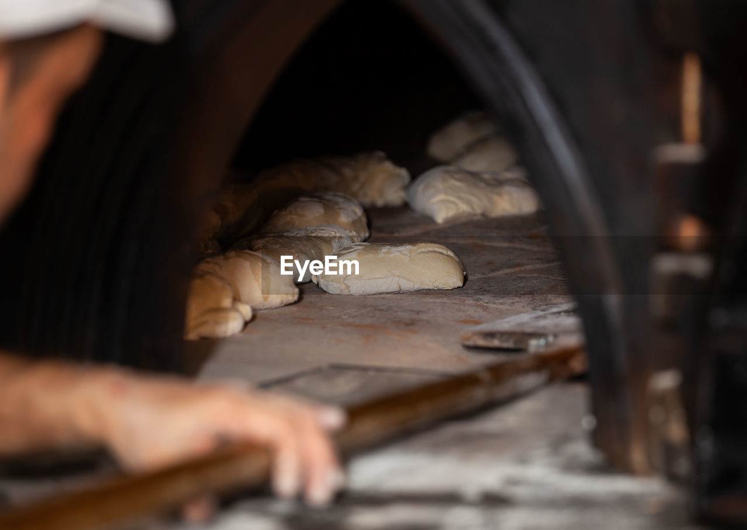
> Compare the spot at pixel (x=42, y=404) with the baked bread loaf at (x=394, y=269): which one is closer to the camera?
spot at pixel (x=42, y=404)
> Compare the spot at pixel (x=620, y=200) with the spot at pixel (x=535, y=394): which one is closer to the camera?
spot at pixel (x=620, y=200)
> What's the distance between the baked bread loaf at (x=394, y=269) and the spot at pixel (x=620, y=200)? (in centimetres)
83.6
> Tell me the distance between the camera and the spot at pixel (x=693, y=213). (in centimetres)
114.5
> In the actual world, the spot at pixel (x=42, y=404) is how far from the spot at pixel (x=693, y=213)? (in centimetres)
65.3
